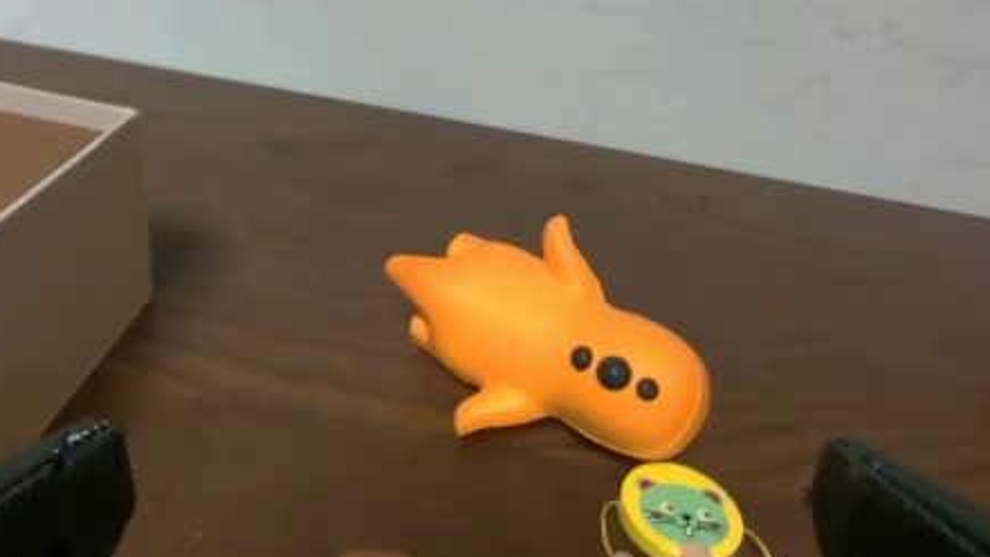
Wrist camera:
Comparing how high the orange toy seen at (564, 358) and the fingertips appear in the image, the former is higher.
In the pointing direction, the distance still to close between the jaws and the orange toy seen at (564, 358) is 180 millimetres.
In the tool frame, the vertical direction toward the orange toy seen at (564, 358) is down.
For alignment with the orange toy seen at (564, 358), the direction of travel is right.
